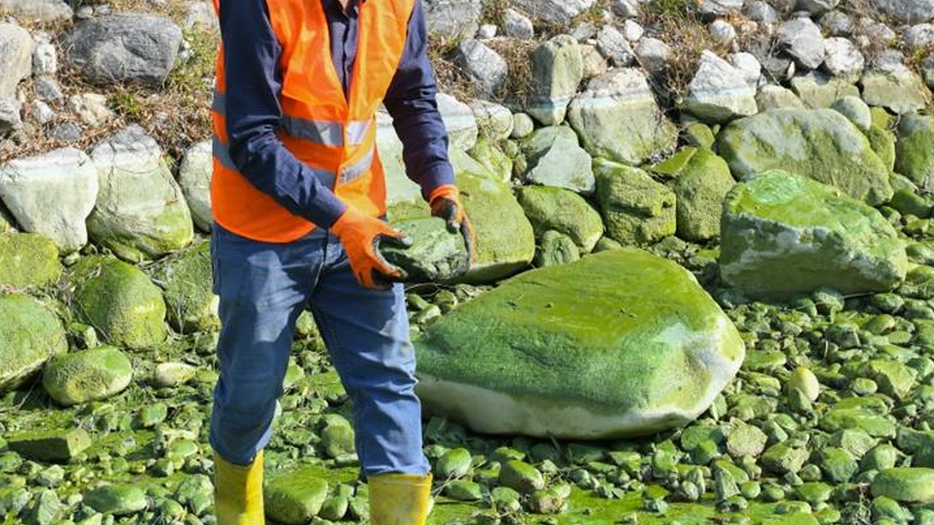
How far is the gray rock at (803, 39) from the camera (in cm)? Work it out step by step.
Endpoints: (780, 26), (824, 61)
Real size ≈ 31.8 cm
Apparent size = √((824 − 780)² + (61 − 26)²) = 56 px
Focal length ≈ 1490 px
Distance = focal length × real size ÷ apparent size = 1490 × 31.8 ÷ 56 = 846.1 cm
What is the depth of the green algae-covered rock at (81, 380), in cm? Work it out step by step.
Endpoints: (41, 386), (132, 366)
Real size ≈ 33.7 cm
Apparent size = √((132 − 41)² + (386 − 366)²) = 93 px
Distance = focal length × real size ÷ apparent size = 1490 × 33.7 ÷ 93 = 539.9 cm
